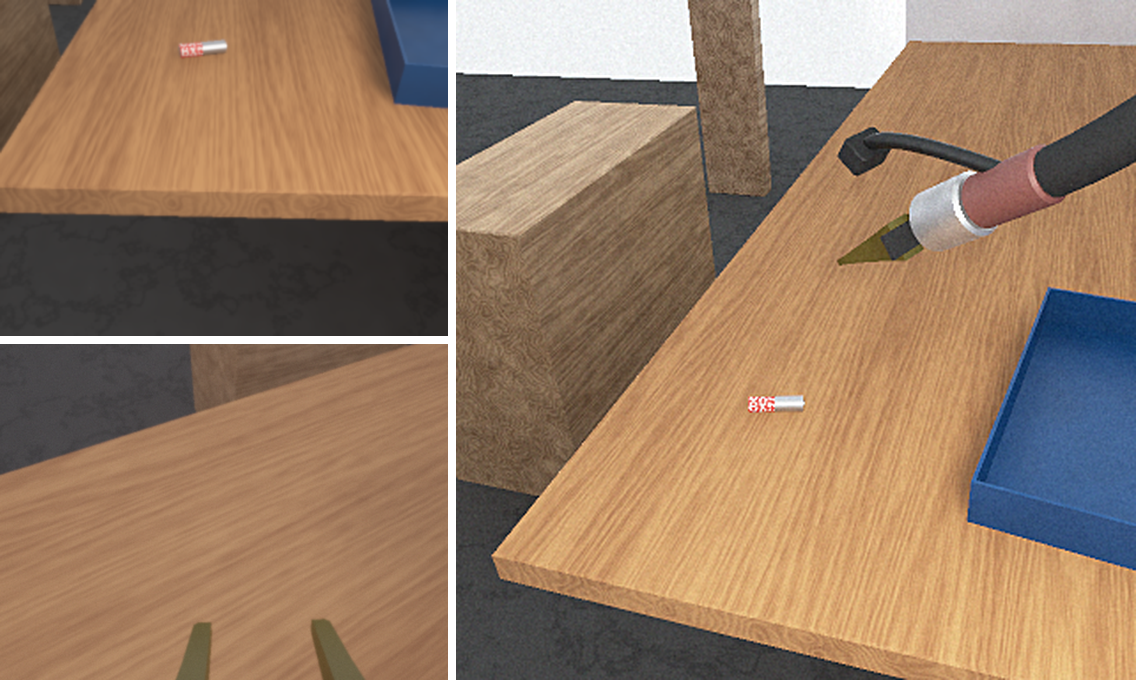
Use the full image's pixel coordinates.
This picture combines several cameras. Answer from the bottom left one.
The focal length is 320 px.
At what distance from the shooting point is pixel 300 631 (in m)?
0.175

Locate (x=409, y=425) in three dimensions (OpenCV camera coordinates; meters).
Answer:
(0.160, -0.074, 0.261)

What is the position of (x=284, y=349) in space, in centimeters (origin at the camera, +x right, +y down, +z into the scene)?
(21.0, -55.5, 105.3)

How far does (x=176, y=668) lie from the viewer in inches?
6.55

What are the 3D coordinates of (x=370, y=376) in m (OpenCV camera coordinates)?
(0.143, -0.132, 0.295)

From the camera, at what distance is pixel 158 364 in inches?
71.42

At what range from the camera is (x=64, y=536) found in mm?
204

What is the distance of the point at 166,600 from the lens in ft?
0.604

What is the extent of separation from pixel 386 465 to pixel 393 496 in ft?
0.094

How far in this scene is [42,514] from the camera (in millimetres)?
212

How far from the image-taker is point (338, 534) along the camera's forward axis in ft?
0.677

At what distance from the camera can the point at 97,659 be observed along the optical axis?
16.9 cm

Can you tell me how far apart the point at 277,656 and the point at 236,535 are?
7.4 centimetres

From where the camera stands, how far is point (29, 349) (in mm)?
1858
